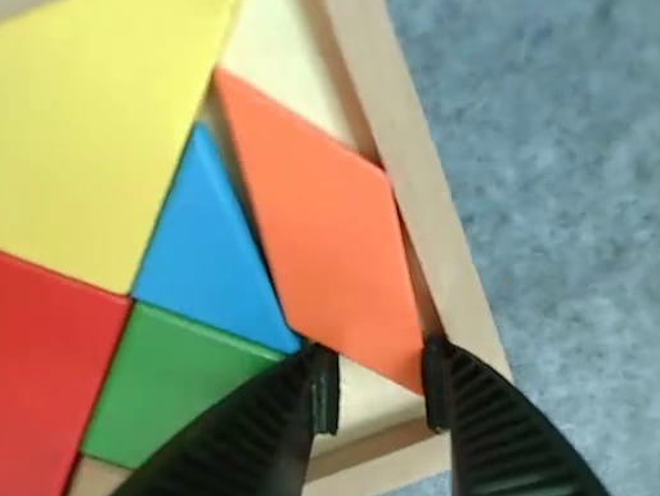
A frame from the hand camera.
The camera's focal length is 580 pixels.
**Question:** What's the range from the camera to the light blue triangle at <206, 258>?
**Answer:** The camera is separated from the light blue triangle at <206, 258> by 11.1 cm.

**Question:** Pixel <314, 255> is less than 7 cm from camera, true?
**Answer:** no

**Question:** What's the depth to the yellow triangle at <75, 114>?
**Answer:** The z-distance from the camera to the yellow triangle at <75, 114> is 9.9 cm.

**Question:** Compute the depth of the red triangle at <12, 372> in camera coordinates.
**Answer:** Seen from the camera, the red triangle at <12, 372> lies at a depth of 11.7 cm.

